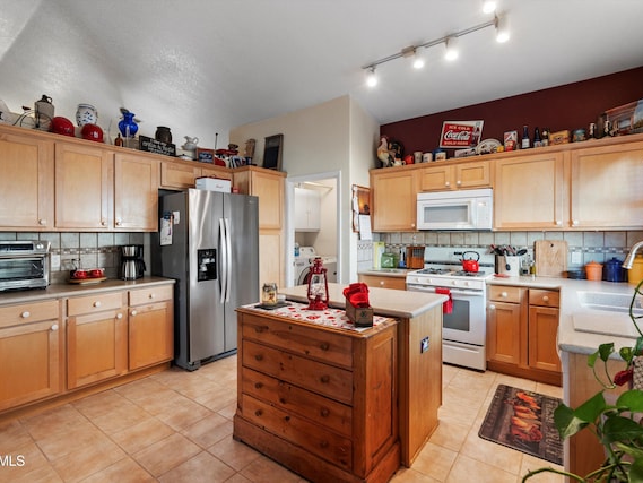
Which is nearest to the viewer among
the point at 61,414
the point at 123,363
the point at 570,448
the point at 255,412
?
the point at 570,448

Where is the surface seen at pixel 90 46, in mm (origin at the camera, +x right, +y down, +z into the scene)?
(-2245, -1890, 3051)

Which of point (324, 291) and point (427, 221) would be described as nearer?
point (324, 291)

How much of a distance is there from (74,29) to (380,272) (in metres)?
3.89

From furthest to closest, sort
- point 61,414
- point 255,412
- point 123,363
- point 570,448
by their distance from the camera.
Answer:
point 123,363
point 61,414
point 255,412
point 570,448

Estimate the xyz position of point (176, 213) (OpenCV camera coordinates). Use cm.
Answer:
(-145, -28, 319)

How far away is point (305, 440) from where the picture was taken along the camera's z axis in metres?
1.79

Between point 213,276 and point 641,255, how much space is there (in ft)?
13.2

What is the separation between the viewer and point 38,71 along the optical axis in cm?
343

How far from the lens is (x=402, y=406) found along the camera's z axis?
6.23 ft

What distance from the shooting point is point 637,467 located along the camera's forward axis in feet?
1.63

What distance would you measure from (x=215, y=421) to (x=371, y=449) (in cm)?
126

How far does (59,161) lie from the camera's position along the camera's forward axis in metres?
2.64

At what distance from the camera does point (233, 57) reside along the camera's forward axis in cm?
306

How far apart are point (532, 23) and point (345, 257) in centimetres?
261

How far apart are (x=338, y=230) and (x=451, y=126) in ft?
6.17

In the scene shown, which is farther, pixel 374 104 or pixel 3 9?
pixel 374 104

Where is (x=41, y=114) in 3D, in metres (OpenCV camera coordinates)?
(-2.43, -1.09, 2.69)

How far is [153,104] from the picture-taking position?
404 centimetres

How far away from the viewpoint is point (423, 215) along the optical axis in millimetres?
3880

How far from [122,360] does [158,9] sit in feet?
9.57

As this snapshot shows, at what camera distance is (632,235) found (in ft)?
10.5

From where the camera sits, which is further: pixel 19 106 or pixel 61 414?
pixel 19 106
